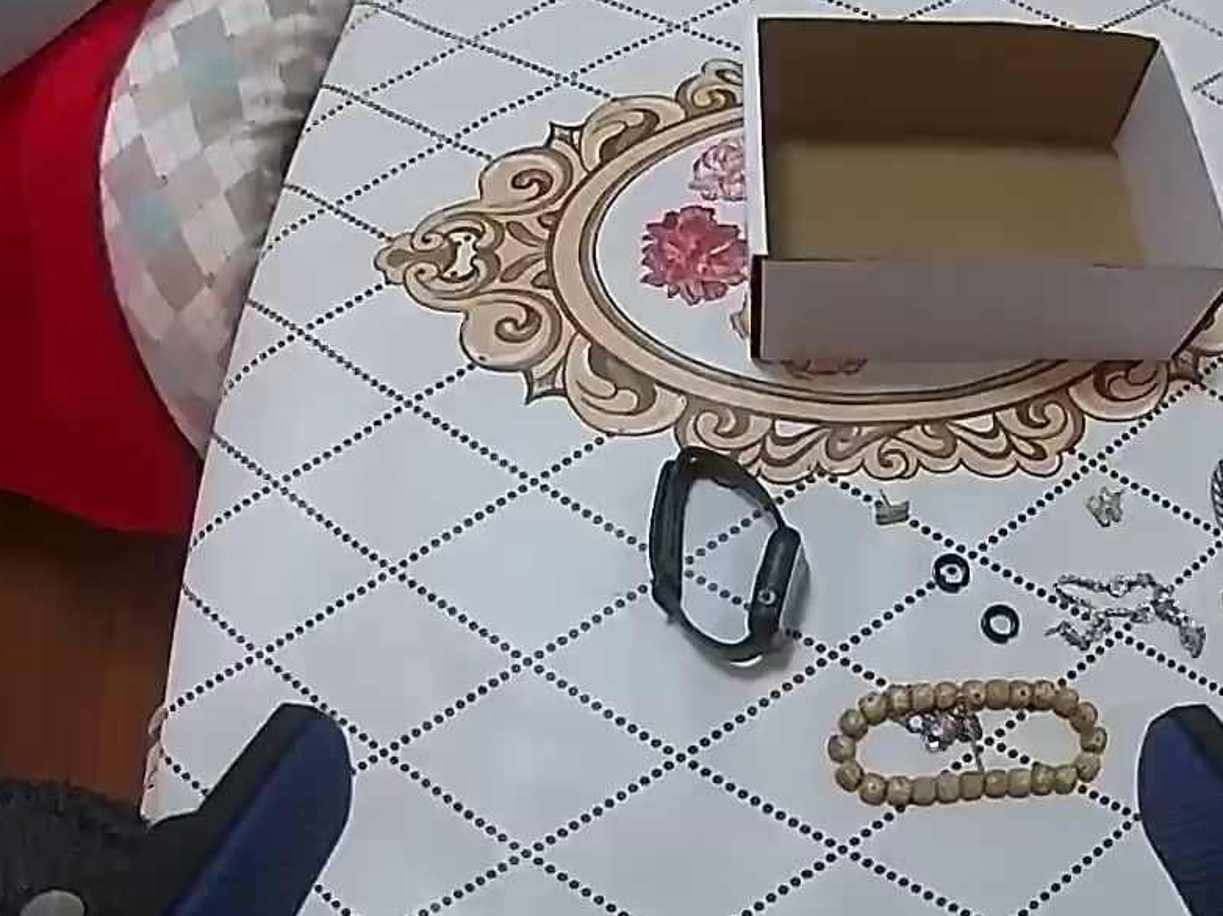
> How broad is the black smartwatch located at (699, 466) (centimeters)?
My estimate is 6 cm.
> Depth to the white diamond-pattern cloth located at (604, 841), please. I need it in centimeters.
Somewhere near 30 cm.
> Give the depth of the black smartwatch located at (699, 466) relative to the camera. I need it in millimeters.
It's about 356 mm away.
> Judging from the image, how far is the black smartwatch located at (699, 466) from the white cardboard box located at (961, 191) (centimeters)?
That's roughly 17 cm.
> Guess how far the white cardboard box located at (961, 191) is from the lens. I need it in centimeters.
Close to 41 cm.
